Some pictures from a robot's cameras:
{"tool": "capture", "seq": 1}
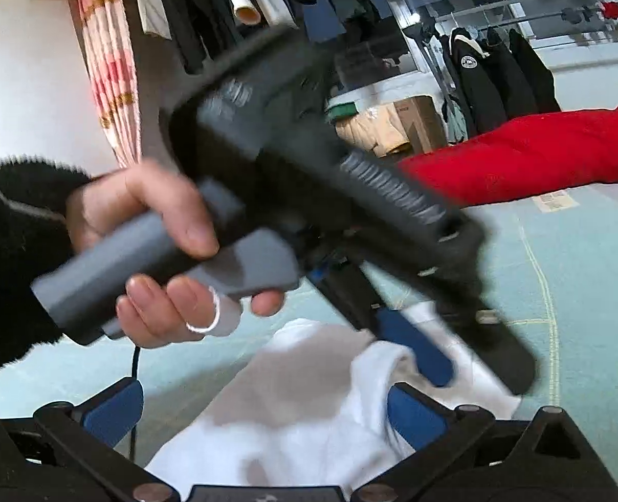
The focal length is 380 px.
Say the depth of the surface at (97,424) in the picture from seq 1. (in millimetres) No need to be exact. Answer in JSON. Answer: {"result_mm": 91}
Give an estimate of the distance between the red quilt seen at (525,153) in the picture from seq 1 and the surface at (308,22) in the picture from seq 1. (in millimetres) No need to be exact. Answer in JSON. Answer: {"result_mm": 2302}
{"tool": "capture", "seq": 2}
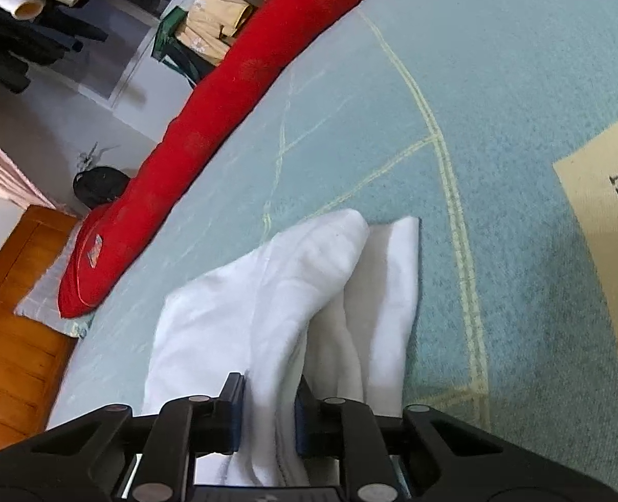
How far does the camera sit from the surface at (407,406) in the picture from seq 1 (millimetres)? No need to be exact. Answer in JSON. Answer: {"result_mm": 119}
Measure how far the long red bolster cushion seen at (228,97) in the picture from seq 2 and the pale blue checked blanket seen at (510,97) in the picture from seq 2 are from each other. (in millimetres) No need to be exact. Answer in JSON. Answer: {"result_mm": 604}
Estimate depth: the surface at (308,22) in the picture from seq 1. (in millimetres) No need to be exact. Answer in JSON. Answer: {"result_mm": 2401}
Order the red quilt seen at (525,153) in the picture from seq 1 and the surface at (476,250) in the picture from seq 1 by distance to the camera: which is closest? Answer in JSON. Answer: {"result": "surface at (476,250) in the picture from seq 1"}
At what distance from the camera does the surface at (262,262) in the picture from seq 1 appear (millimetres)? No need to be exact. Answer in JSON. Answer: {"result_mm": 190}
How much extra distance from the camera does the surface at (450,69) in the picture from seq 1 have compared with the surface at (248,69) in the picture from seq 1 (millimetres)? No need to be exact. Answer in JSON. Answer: {"result_mm": 1343}
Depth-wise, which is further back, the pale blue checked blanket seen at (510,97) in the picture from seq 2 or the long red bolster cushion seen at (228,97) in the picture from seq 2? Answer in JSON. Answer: {"result": "long red bolster cushion"}
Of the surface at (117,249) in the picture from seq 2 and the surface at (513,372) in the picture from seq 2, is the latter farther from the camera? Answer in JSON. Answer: {"result": false}
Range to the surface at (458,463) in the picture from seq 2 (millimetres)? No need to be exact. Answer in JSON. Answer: {"result_mm": 64}
